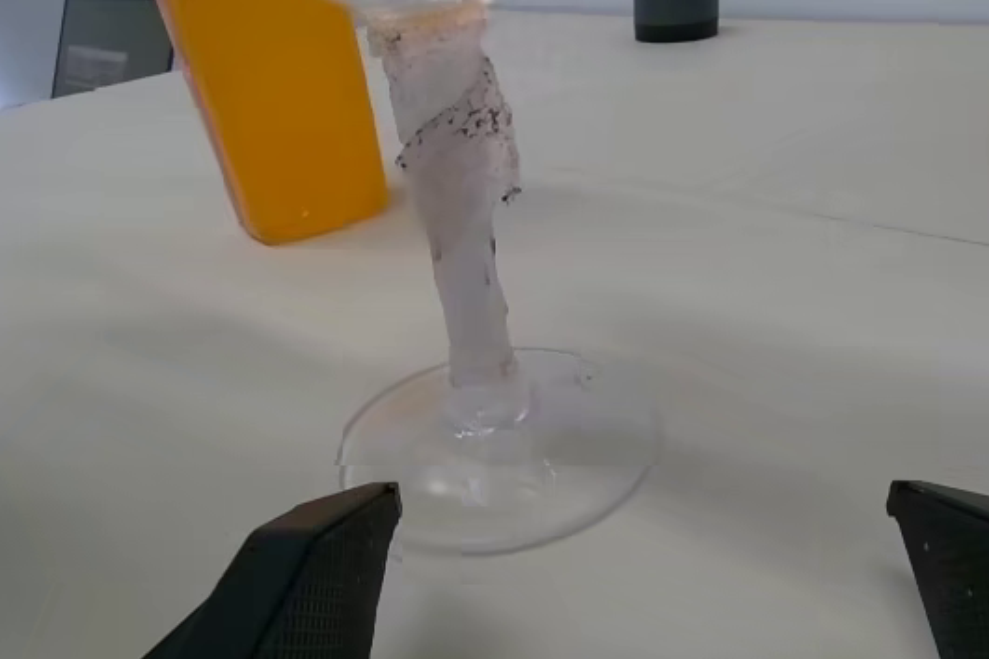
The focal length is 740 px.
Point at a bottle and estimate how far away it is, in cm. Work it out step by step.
Location: (695, 17)
Opposite edges: (636, 15), (718, 15)
Size in the image = 718 - 636 = 82 px
True size ~ 5.9 cm
Depth = focal length * true size / size in the image = 740 * 5.9 / 82 = 53.2 cm
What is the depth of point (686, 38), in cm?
53.5
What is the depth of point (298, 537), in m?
0.074
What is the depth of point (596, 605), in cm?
12.5
